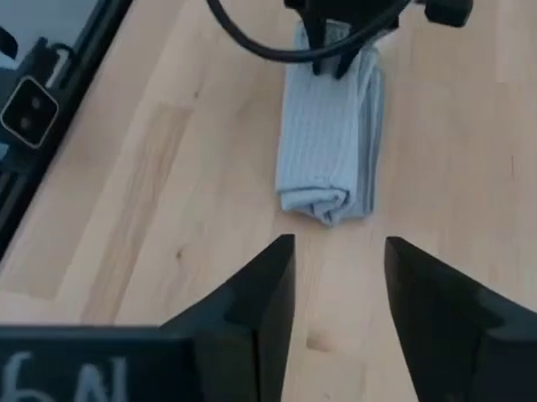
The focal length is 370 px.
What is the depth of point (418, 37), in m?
0.404
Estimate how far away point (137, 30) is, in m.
0.370
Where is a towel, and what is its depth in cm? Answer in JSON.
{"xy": [333, 109], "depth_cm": 33.1}
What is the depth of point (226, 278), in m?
0.296
